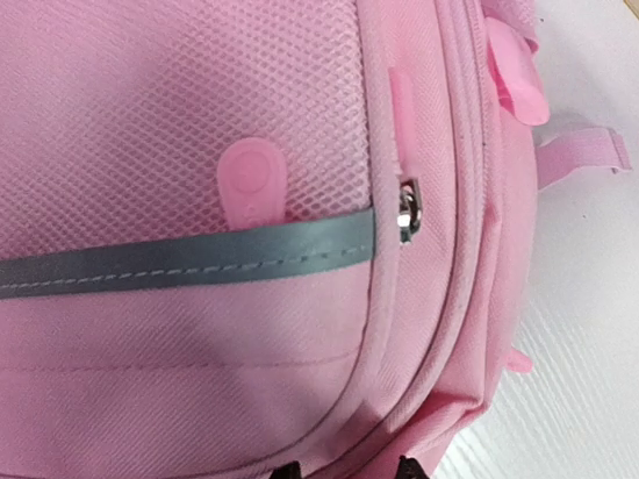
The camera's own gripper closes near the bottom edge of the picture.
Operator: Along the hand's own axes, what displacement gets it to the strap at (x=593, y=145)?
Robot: right by 147 mm, up by 69 mm, forward by 156 mm
